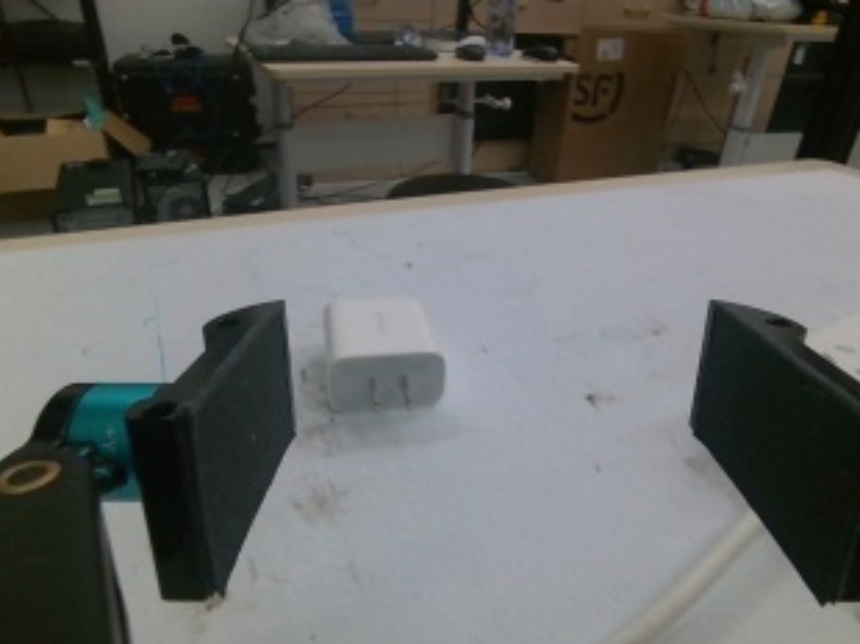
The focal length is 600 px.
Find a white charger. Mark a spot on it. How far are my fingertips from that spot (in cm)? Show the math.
Where the fingertips would meet: at (492, 373), depth ≈ 11.4 cm
White charger: at (387, 362), depth ≈ 23.7 cm
Forward = object depth − fingertip depth = 23.7 − 11.4 = 12.3 cm
Right of the fingertips ≈ -3.1 cm
Down from the fingertips ≈ 0.4 cm
Straight-line distance = √(forward² + right² + down²) = √(12.3² + (-3.1)² + 0.4²) = 12.7 cm
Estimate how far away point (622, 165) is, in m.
2.820
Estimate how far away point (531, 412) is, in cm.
25.6
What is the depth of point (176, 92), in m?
2.481
